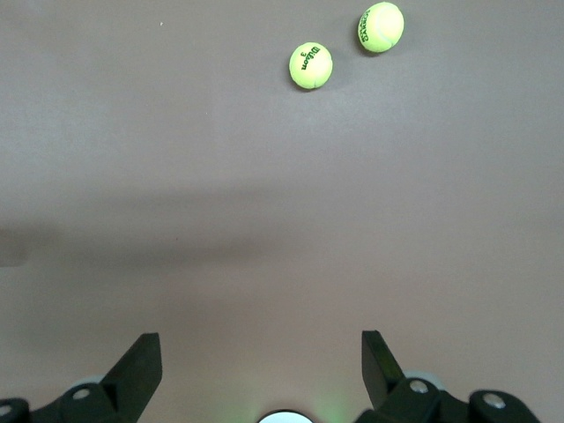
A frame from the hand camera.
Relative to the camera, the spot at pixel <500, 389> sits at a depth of 69.9 centimeters.
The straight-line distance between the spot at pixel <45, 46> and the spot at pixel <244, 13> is 34.2 centimeters.
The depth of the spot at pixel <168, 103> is 58.9 centimeters.
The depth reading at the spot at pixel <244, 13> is 55.6 centimeters.
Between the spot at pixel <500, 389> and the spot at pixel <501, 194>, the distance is 41.2 centimeters.
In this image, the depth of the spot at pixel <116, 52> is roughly 57.2 centimeters.
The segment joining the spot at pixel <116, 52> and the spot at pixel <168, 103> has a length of 11.8 centimeters.
